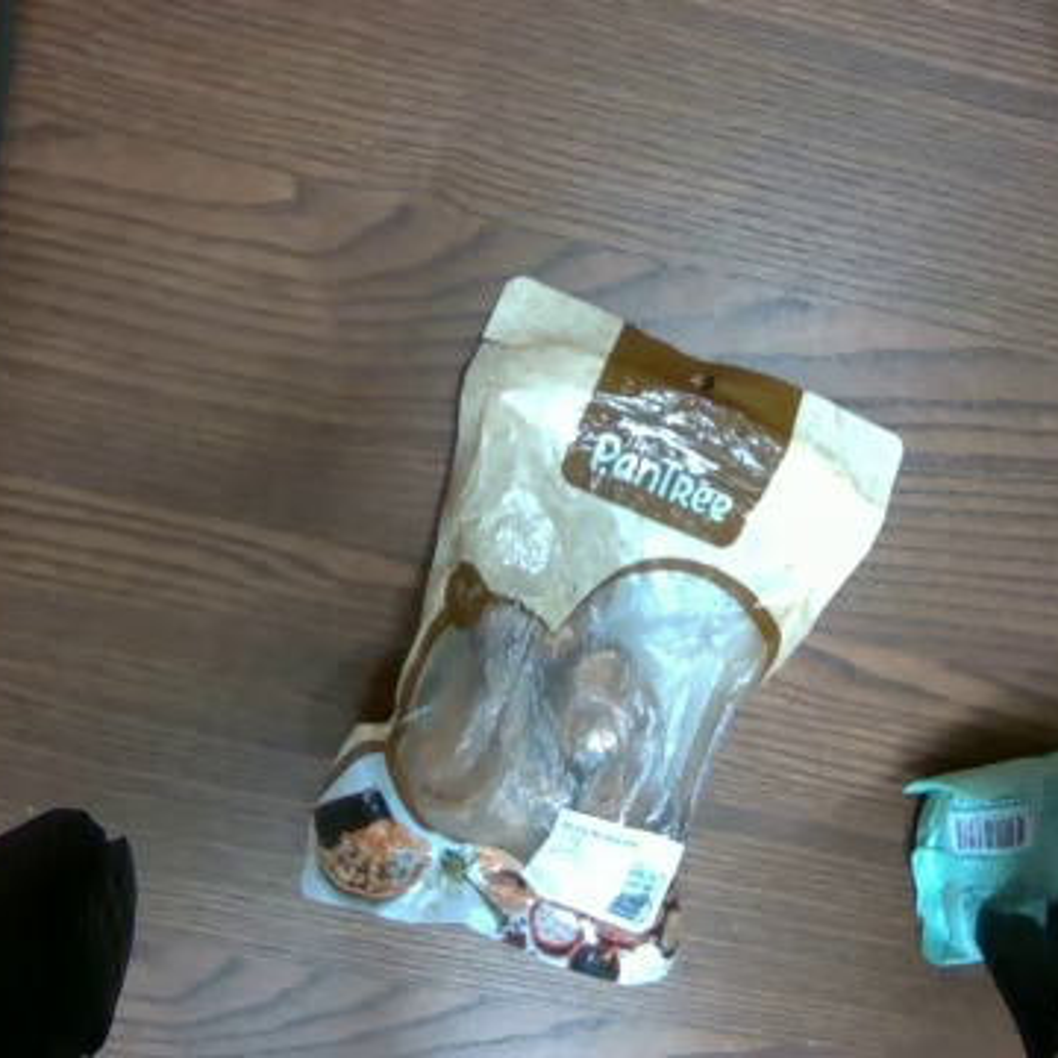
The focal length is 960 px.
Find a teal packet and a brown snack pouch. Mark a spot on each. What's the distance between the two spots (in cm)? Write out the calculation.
Teal packet: pixel (1021, 818), depth ~ 35.0 cm
Brown snack pouch: pixel (668, 486), depth ~ 33.3 cm
Offset across the image ~ 18.0 cm
Depth offset = 35.0 - 33.3 = 1.7 cm
Total distance = sqrt(offset across the image**2 + depth offset**2) = sqrt(18.0**2 + 1.7**2) = 18.1 cm
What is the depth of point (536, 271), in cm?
34.1
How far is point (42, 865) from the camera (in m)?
0.082
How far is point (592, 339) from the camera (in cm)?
33.7
